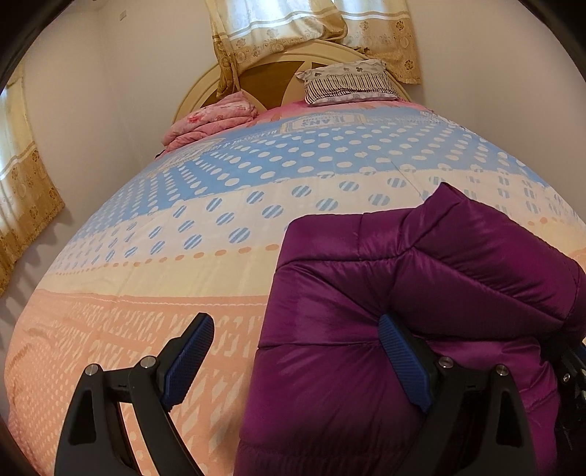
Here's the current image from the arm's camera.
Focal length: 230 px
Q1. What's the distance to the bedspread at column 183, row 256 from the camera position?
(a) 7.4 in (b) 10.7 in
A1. b

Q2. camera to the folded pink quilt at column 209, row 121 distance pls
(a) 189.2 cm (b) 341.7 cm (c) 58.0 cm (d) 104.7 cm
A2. d

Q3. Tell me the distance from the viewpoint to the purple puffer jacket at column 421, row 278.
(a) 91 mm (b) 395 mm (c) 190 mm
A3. a

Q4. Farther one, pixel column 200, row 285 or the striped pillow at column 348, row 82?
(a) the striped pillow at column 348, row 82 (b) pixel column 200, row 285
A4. a

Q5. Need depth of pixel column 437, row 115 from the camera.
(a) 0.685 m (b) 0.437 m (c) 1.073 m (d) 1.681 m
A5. a

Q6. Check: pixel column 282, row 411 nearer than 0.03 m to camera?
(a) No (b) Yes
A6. a

